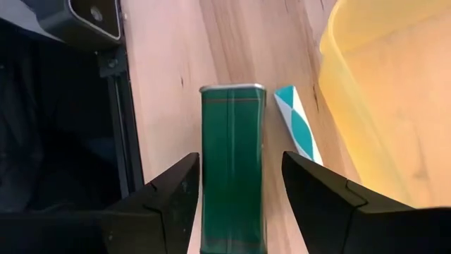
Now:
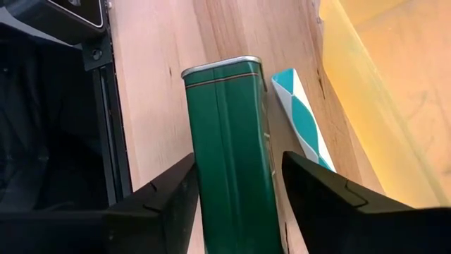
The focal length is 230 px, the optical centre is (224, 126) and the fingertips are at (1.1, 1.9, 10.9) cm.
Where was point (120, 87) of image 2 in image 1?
[134, 94]
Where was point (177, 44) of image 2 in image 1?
[189, 58]
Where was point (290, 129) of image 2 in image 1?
[289, 137]
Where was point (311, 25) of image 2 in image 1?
[309, 46]
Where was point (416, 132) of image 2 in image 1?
[391, 144]
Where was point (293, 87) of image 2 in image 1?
[293, 102]
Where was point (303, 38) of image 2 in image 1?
[302, 58]
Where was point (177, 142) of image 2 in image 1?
[184, 140]
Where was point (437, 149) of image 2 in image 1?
[409, 158]
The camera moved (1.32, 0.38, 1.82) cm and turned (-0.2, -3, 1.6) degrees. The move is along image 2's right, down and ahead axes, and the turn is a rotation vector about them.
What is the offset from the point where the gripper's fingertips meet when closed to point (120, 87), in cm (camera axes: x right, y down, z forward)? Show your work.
In image 1: (134, 94)
Lens distortion: small
Corrected for the turn = (134, 94) rotated by (0.2, 3, -1.6) degrees = (147, 96)
Shift in x = 147 − 120 = 27 px
Pixels from centre = 147 − 224 = -77 px
Depth = (focal length × move right − pixels from centre × move ahead) ÷ shift = (230 × 1.32 − (-77) × 1.82) ÷ 27 = (303.6 − (-140.14)) ÷ 27 = 443.74 ÷ 27 = 16.4 cm
Right of the camera = (x − centre x) × depth ÷ focal length = (120 − 224) × 16.4 ÷ 230 = -7.4 cm
Down from the camera = (y − centre y) × depth ÷ focal length = (87 − 126) × 16.4 ÷ 230 = -2.8 cm
From the fingertips = (right, down, depth) − fingertips = (-7.4, -2.8, 16.4) − (1.1, 1.9, 10.9) = (-8.5, -4.7, 5.5) cm
Between the fingers? no
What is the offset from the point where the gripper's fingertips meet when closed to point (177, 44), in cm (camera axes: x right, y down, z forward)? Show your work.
In image 1: (189, 58)
Lens distortion: small
Corrected for the turn = (189, 58) rotated by (0.2, 3, -1.6) degrees = (199, 58)
Shift in x = 199 − 177 = 22 px
Pixels from centre = 199 − 224 = -25 px
Depth = (focal length × move right − pixels from centre × move ahead) ÷ shift = (230 × 1.32 − (-25) × 1.82) ÷ 22 = (303.6 − (-45.5)) ÷ 22 = 349.1 ÷ 22 = 15.9 cm
Right of the camera = (x − centre x) × depth ÷ focal length = (177 − 224) × 15.9 ÷ 230 = -3.2 cm
Down from the camera = (y − centre y) × depth ÷ focal length = (44 − 126) × 15.9 ÷ 230 = -5.7 cm
From the fingertips = (right, down, depth) − fingertips = (-3.2, -5.7, 15.9) − (1.1, 1.9, 10.9) = (-4.3, -7.6, 5.0) cm
Between the fingers? no
